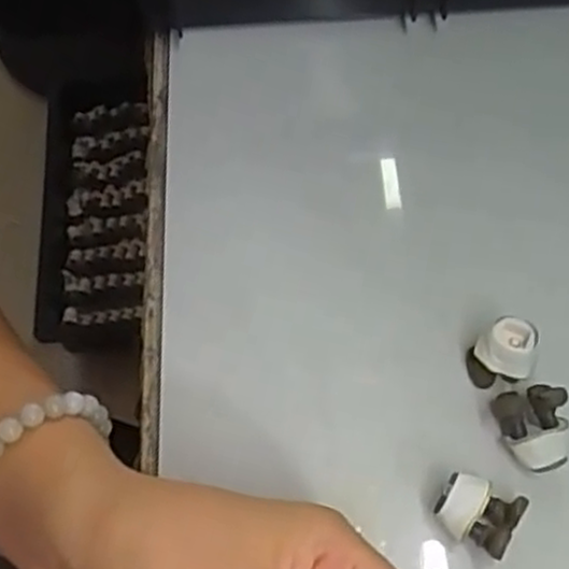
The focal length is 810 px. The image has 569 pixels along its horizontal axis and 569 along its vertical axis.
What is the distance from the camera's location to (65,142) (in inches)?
52.05

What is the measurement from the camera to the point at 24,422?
268mm

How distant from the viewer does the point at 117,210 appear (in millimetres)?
1270

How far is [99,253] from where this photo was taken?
4.057 ft

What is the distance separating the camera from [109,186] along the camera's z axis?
1284 millimetres

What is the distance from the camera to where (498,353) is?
300mm

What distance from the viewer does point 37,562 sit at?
0.258 metres

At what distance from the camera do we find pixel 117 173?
128.5cm

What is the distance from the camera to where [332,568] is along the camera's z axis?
241 millimetres
